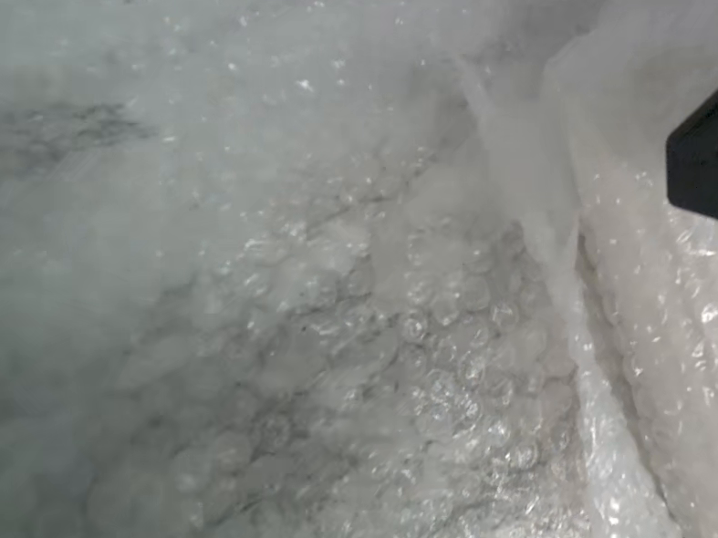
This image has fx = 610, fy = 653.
[request] Checking: how far is the surface at x=5, y=166 from my camera right now?
[reply] roughly 0.191 m
[request] Checking: how far is the surface at x=18, y=139 from my camera right now?
[reply] roughly 0.194 m
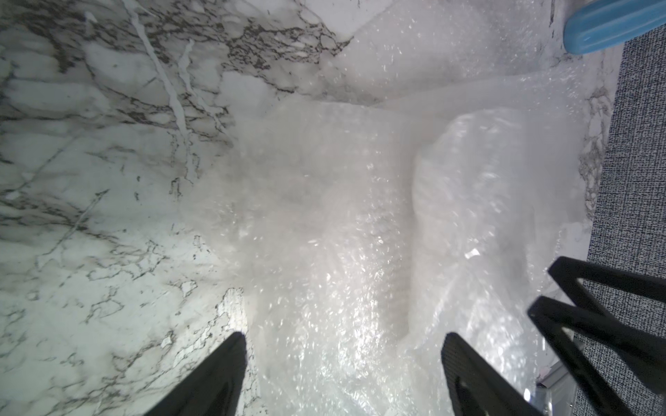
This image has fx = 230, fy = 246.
[request] Checking: how far is the surface at x=267, y=80 from my camera right now?
[reply] roughly 0.151 m
[request] Checking: how far is the surface at x=341, y=24 from my camera right now?
[reply] roughly 0.170 m
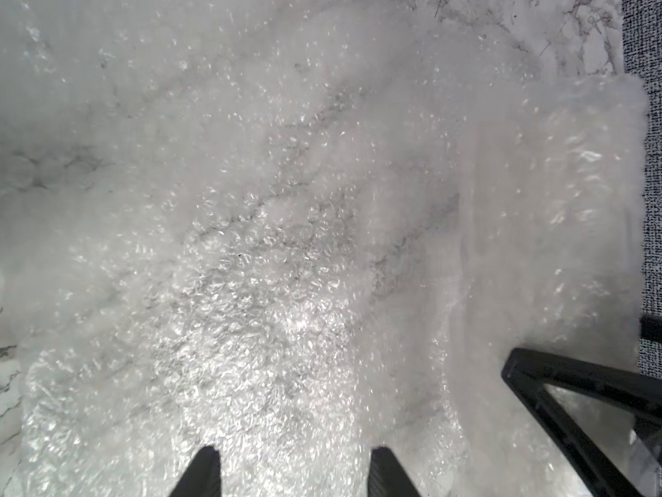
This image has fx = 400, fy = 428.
[request] Checking: how far is the surface at x=260, y=496 from my camera right now?
[reply] roughly 0.210 m
[request] Checking: how far is the surface at x=96, y=246 from my camera right now?
[reply] roughly 0.155 m
